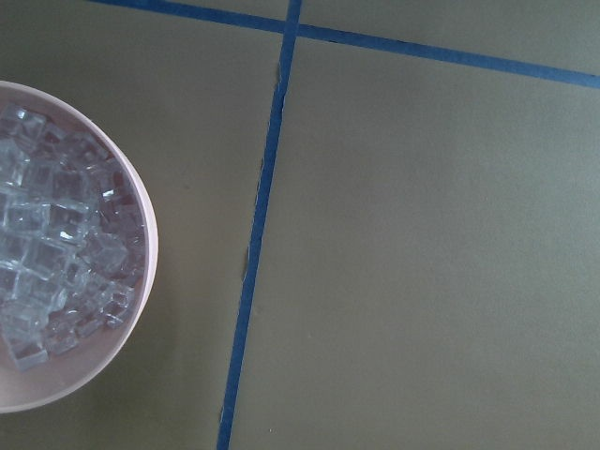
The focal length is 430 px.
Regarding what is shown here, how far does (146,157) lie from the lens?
352 millimetres

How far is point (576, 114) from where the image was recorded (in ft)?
1.165

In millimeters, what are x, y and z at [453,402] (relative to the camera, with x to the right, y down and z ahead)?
(128, 151, 366)

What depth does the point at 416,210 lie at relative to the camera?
14.06 inches

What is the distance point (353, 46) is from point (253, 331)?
24.7cm

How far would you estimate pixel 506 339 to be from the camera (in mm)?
364

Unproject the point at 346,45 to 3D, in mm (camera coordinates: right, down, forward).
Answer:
(36, -144, 350)

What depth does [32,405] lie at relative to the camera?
268 mm

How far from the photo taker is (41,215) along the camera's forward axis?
29.5 centimetres

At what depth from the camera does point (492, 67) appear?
13.85 inches

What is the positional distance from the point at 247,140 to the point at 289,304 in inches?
5.48

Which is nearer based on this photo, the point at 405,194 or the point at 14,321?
the point at 14,321

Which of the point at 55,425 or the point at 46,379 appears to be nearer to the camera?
the point at 46,379

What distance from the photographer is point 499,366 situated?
0.365 meters

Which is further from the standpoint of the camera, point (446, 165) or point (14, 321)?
point (446, 165)

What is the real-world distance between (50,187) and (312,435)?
281 millimetres

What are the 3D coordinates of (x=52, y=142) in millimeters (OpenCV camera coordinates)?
(-172, -56, 300)

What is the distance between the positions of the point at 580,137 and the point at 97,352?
1.329ft

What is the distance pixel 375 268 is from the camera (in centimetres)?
35.9

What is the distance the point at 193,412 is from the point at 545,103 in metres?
0.387

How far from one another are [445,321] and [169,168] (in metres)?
0.261
